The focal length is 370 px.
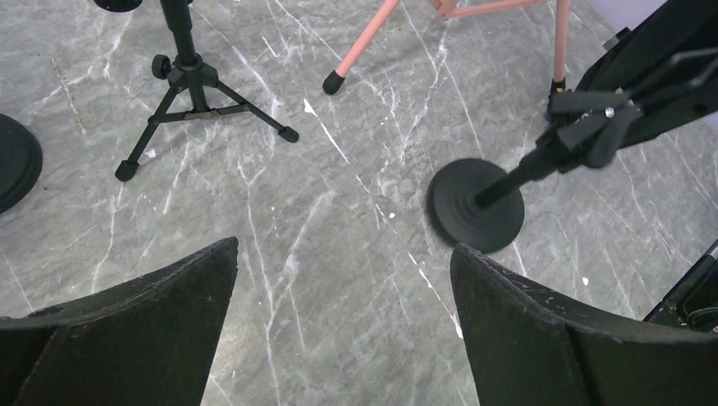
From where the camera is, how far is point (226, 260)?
13.7cm

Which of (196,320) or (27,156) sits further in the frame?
(27,156)

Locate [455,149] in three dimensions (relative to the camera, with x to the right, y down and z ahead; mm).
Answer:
(124, -71, 463)

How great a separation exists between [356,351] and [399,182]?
190mm

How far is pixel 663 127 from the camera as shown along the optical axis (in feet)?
0.75

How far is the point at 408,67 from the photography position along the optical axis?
501 mm

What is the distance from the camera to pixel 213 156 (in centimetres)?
38.6

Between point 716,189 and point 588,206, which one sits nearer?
point 588,206

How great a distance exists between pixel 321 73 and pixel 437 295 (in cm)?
30.3

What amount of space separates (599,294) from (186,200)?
1.546 feet

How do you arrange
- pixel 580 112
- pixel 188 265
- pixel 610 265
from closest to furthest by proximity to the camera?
pixel 188 265 < pixel 580 112 < pixel 610 265

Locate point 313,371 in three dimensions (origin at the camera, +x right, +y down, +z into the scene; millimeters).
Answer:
(-40, 149, 325)

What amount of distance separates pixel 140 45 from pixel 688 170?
2.546 ft

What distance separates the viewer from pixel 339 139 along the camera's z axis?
1.407 ft

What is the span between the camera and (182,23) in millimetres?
280

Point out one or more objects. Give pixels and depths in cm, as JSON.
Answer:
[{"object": "stand", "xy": [474, 205], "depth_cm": 40.5}]

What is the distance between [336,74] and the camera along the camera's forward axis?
43.4cm

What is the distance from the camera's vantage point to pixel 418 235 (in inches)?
15.83
